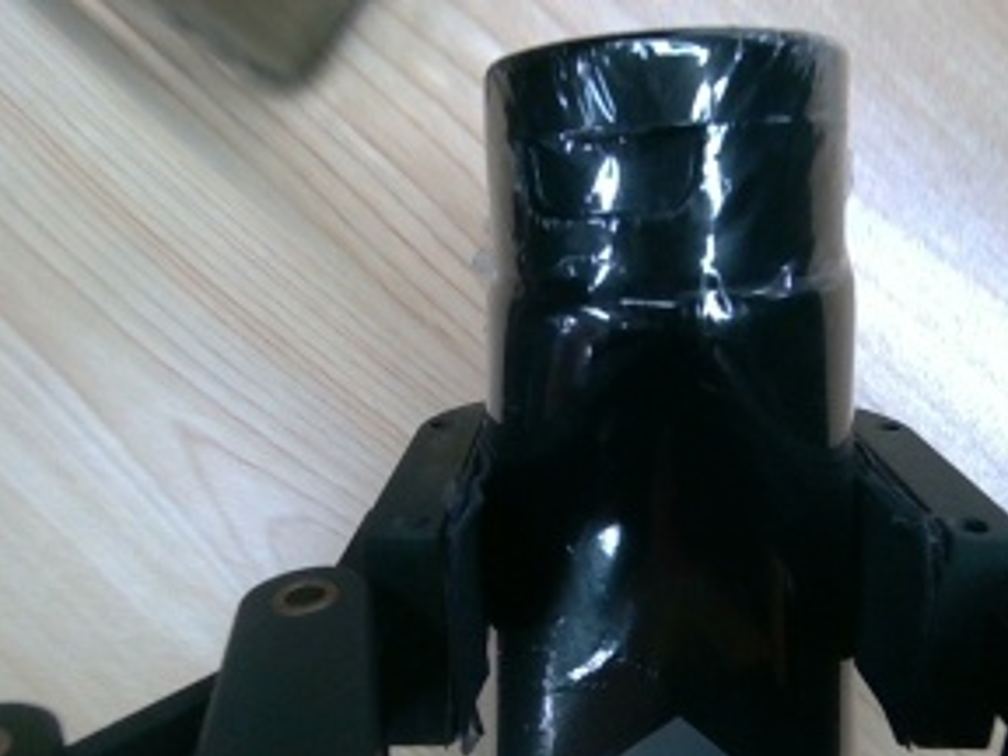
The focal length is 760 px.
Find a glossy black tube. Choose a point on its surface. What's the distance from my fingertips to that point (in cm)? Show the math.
Where the fingertips would meet: at (654, 463), depth ≈ 11.2 cm
Glossy black tube: at (663, 568), depth ≈ 7.5 cm
Ahead = object depth - fingertip depth = 7.5 - 11.2 = -3.7 cm
Right of the fingertips ≈ -0.2 cm
Down from the fingertips ≈ 0.8 cm
Total distance = sqrt(ahead^2 + right^2 + down^2) = sqrt((-3.7)^2 + (-0.2)^2 + 0.8^2) = 3.8 cm
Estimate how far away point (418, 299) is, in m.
0.16
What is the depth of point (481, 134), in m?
0.16
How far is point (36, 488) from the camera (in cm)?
17.8
